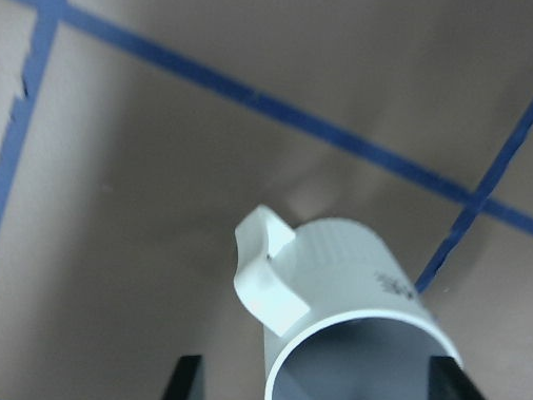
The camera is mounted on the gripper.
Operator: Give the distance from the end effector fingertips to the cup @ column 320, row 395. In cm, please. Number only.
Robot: 9.6
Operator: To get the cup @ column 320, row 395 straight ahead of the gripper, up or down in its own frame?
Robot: down
